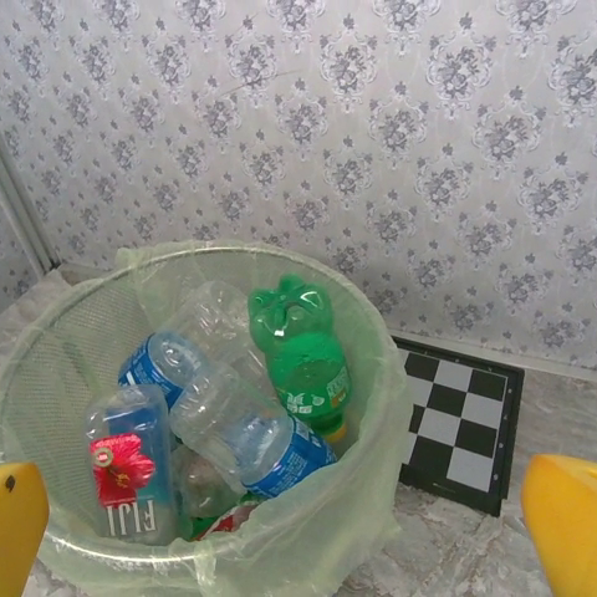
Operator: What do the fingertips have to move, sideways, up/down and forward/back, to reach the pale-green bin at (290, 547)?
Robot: right by 0.5 cm, then down by 13.4 cm, then forward by 8.8 cm
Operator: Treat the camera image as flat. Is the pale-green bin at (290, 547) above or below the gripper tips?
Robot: below
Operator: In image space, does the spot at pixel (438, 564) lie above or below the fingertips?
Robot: below
